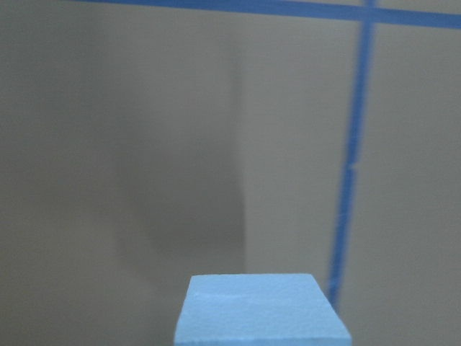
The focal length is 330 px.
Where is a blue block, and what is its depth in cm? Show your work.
Pixel: (242, 309)
Opposite edges: (182, 309), (332, 309)
Apparent size = 332 - 182 = 150 px
True size ≈ 5.7 cm
Depth = focal length * true size / apparent size = 330 * 5.7 / 150 = 12.5 cm
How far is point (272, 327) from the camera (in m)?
0.116
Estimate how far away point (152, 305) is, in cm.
23.5
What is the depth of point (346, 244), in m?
0.237
